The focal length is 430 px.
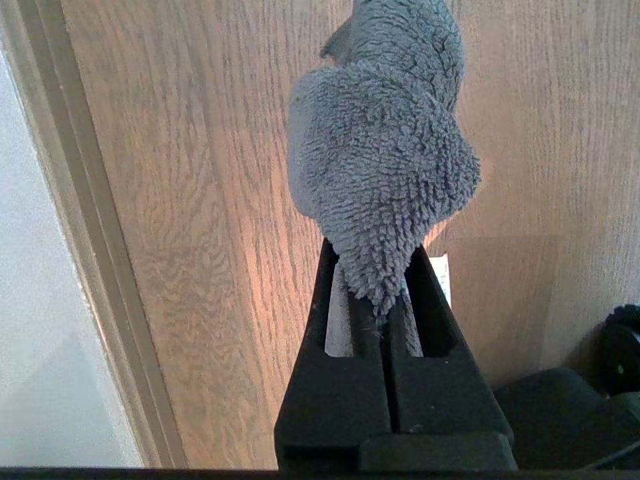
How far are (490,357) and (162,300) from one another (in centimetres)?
41.5

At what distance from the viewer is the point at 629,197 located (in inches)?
18.13

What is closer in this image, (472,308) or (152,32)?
(152,32)

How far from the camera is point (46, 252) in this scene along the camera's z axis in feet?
1.290

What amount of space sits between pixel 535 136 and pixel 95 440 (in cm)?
55.7

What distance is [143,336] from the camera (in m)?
0.528

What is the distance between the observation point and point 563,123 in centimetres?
43.4

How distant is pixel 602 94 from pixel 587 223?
13.7 centimetres

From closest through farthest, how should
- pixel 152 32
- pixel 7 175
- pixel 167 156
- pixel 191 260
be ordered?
pixel 7 175 < pixel 152 32 < pixel 167 156 < pixel 191 260

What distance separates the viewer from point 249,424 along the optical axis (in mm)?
599

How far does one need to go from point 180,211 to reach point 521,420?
42.2 centimetres

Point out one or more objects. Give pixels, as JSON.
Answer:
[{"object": "cloth", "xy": [378, 147]}]

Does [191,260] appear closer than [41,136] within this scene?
No

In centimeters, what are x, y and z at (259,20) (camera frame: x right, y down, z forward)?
(-5.5, -20.2, 40.4)

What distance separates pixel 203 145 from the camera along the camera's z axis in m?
0.451

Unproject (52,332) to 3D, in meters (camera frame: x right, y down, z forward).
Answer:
(-0.244, 0.084, 0.400)

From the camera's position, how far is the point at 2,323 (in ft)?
1.131

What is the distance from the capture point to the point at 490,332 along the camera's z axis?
0.535 metres
